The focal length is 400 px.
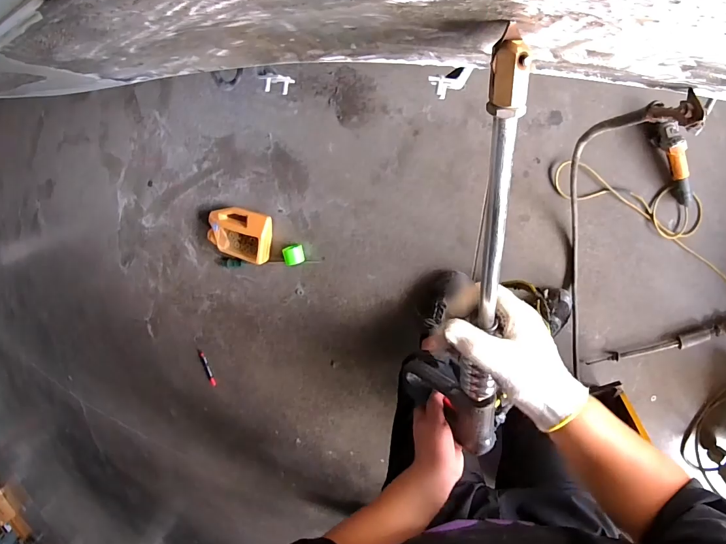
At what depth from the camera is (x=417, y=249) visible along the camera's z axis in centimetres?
118.6

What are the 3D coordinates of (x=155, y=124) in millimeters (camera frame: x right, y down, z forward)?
(-862, -550, 1356)

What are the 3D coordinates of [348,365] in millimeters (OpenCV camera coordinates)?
(-58, 323, 1375)

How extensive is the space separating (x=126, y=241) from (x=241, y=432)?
0.945m

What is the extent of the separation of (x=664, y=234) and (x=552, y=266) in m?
0.384

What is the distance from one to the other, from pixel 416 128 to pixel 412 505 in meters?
0.962

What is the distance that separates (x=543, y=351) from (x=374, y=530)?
34.0 centimetres

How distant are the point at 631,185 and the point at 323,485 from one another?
164.9 cm

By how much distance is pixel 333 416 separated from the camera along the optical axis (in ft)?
4.814

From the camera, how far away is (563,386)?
13.55 inches

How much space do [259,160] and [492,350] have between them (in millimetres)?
1109

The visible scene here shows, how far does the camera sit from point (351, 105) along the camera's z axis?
1.135 metres

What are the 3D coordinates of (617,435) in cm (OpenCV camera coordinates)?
(24.2, 16.9, 31.5)

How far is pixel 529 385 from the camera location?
13.43 inches

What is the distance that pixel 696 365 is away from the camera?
41.11 inches

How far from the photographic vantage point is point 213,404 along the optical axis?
63.04 inches

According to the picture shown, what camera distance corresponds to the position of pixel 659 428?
119.0 centimetres

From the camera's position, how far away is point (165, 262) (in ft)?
4.928
